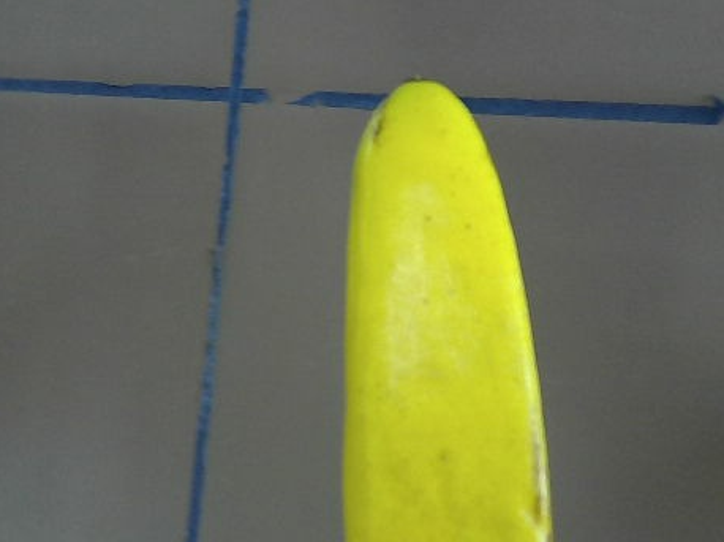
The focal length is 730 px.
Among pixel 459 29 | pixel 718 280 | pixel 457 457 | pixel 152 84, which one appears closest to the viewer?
pixel 457 457

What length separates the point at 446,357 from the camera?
0.122 m

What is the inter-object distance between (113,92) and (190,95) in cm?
6.7

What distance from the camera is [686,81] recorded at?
15.91 inches

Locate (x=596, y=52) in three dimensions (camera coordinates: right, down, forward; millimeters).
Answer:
(135, -126, 422)

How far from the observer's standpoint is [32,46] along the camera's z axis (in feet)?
1.875

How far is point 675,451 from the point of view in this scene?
40.3 cm

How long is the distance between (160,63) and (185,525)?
330 millimetres

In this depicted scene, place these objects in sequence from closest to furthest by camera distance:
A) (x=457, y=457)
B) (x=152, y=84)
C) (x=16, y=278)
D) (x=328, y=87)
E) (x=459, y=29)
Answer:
(x=457, y=457), (x=459, y=29), (x=328, y=87), (x=152, y=84), (x=16, y=278)

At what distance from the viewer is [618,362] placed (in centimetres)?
41.5

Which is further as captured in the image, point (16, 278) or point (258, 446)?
point (16, 278)

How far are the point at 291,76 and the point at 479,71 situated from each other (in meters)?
0.127

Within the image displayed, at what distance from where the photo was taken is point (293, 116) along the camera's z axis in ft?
1.610

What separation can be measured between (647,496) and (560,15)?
0.927 feet

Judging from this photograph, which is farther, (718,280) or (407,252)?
(718,280)

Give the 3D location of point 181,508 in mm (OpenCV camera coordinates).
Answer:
(-129, 169, 518)

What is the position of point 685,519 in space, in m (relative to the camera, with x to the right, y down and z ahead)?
(0.180, 0.138, 0.401)

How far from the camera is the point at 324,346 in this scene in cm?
48.0

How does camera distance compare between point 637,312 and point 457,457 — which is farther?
point 637,312

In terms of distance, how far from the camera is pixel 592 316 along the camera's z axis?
42.0cm

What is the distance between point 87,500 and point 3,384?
0.116 m

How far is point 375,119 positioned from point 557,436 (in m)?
0.320

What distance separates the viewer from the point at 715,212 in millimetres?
398
